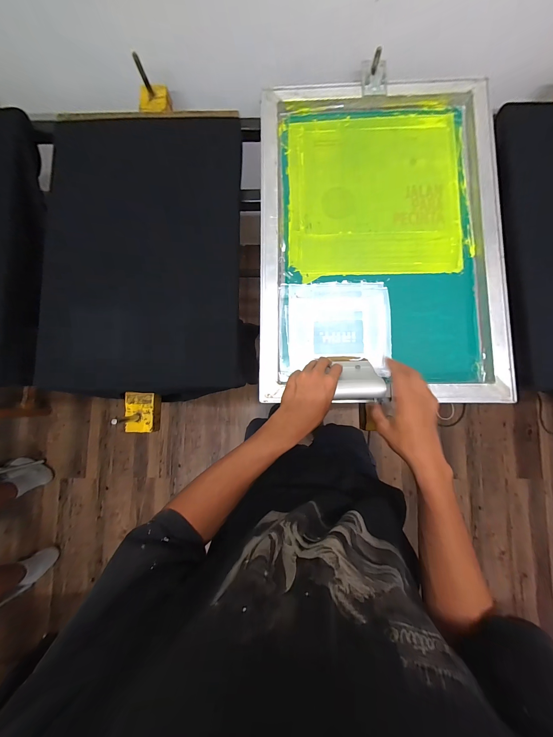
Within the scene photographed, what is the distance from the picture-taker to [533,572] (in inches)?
49.49

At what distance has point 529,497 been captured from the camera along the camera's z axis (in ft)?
4.214

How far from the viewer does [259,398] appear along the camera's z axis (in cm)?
49.4

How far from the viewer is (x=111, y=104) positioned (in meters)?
1.065

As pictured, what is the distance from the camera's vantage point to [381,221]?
0.545 meters

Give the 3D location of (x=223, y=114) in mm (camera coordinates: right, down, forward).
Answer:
(-116, -554, 568)

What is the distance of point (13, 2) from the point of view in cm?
77.9

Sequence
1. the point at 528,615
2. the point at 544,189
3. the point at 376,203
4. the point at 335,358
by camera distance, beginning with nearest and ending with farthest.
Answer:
the point at 335,358 < the point at 376,203 < the point at 544,189 < the point at 528,615

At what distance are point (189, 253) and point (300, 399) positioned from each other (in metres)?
0.424

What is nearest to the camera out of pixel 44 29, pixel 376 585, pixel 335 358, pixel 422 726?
pixel 422 726

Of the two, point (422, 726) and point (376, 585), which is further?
point (376, 585)

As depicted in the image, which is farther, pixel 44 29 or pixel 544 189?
pixel 44 29

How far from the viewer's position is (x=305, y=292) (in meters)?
0.530

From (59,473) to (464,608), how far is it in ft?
5.615

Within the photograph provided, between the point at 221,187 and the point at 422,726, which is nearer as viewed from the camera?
the point at 422,726

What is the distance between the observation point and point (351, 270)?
0.535m

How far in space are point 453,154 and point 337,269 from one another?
347 millimetres

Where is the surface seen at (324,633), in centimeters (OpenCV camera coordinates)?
(3.5, 19.1, 18.8)

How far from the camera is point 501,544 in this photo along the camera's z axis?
1.275 metres

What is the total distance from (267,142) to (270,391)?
0.524m

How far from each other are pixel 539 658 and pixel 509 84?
3.872ft

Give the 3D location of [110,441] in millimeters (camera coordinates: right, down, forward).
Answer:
(-859, 375, 1343)

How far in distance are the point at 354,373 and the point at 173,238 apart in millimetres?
471
